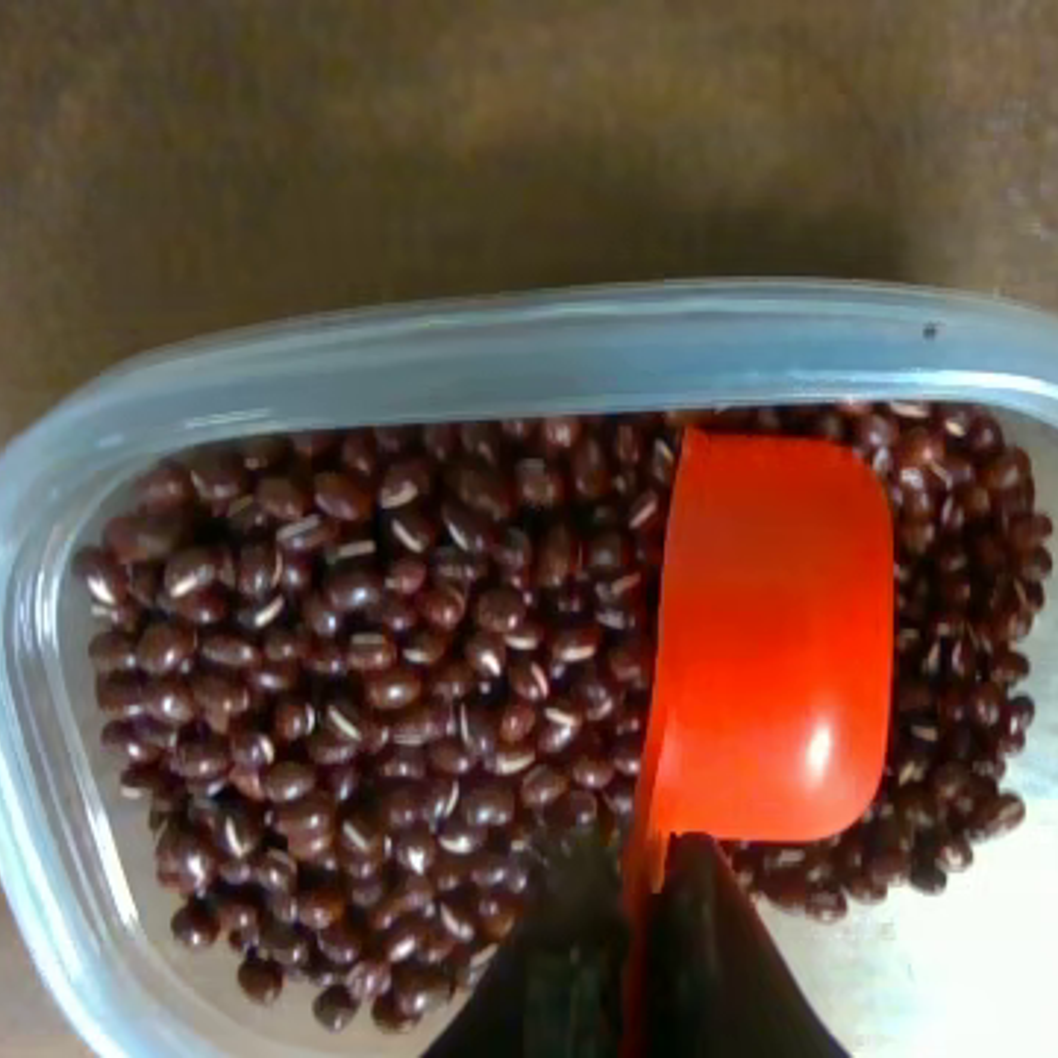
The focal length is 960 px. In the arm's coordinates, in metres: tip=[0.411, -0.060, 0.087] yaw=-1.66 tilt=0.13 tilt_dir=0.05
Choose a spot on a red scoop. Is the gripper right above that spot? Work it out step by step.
Red scoop: at (759, 662)
Going straight down, the gripper lands at: (667, 562)
Offset right in the image ≈ 0.011 m
Offset up in the image ≈ 0.015 m (measured in the arm's xy plane; from this camera angle, the point appears below the landing spot)
Image right, in the arm's axes = (cos(yaw), sin(yaw)) = (cos(-1.66), sin(-1.66)) = (-0.089, -0.996)
Image up, in the arm's axes = (-sin(yaw), cos(yaw)) = (0.996, -0.089)
Move = offset right · image right + offset up · image up = 0.011 · (-0.089, -0.996) + 0.015 · (0.996, -0.089) = (0.014, -0.012) m
Target = tip + move = (0.411, -0.060) + (0.014, -0.012) = (0.425, -0.072) m
Length of the move = √(0.014² + (-0.012)²) = 0.018 m
Lined up (within 0.02 m)? 0.018 < 0.02, so yes
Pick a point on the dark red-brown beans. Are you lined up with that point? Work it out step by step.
Dark red-brown beans: at (374, 706)
Going straight down, the gripper lands at: (667, 562)
Offset right in the image ≈ -0.039 m
Offset up in the image ≈ -0.001 m
Image right, in the arm's axes = (cos(yaw), sin(yaw)) = (cos(-1.66), sin(-1.66)) = (-0.089, -0.996)
Image up, in the arm's axes = (-sin(yaw), cos(yaw)) = (0.996, -0.089)
Move = offset right · image right + offset up · image up = -0.039 · (-0.089, -0.996) + (-0.001) · (0.996, -0.089) = (0.002, 0.039) m
Target = tip + move = (0.411, -0.060) + (0.002, 0.039) = (0.413, -0.021) m
Length of the move = √(0.002² + 0.039²) = 0.039 m
Lined up (within 0.02 m)? 0.039 ≥ 0.02, so no
